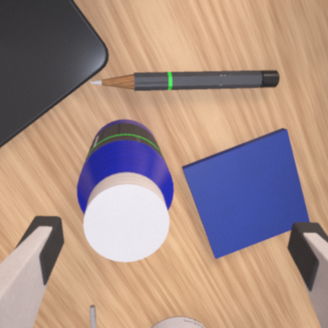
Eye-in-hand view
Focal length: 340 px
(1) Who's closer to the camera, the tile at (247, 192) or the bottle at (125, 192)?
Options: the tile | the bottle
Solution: the bottle
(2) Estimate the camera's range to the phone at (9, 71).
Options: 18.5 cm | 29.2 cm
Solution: 18.5 cm
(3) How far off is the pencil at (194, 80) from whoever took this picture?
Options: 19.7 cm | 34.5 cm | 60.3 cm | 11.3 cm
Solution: 19.7 cm
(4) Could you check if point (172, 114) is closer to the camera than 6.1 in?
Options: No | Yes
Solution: No
